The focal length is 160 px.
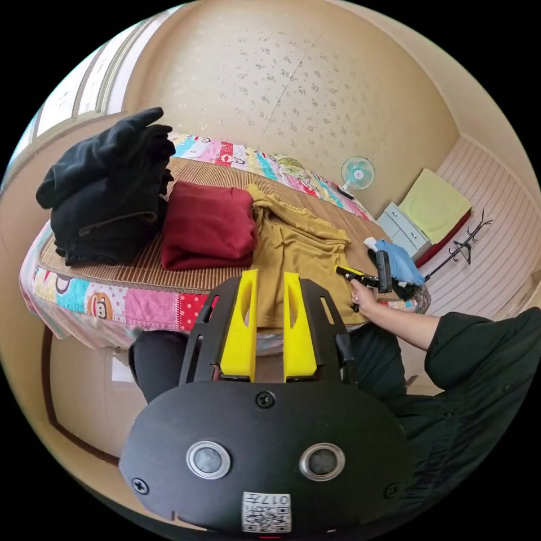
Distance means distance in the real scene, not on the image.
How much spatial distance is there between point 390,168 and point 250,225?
2.951 meters

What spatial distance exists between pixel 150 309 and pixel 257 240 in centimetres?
34.7

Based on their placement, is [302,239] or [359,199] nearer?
[302,239]

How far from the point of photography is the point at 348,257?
0.826m

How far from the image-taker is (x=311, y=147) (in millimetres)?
1644

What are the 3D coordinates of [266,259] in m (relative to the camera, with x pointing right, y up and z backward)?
(-0.024, 0.056, -0.529)

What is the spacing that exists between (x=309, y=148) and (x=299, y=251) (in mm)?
1909

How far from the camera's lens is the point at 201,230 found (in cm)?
38.7

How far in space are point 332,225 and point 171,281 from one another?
990mm

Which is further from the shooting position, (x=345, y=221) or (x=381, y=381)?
(x=345, y=221)

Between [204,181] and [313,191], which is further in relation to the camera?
[313,191]

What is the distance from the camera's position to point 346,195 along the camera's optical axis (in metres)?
1.861

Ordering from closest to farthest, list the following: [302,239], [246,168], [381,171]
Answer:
[302,239], [246,168], [381,171]

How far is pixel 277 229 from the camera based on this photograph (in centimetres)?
64.6

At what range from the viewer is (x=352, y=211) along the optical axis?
1.486 m

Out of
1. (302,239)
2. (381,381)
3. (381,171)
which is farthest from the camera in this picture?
(381,171)

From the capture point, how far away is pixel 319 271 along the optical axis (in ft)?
2.043

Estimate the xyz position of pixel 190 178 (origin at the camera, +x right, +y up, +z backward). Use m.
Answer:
(-0.444, 0.518, -0.685)

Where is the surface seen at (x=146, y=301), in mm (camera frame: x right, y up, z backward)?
(-311, -61, -311)

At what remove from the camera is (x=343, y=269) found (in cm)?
65.0

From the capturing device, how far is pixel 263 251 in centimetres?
54.5

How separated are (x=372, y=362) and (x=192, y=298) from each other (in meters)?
0.669

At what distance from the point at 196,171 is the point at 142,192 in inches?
25.89
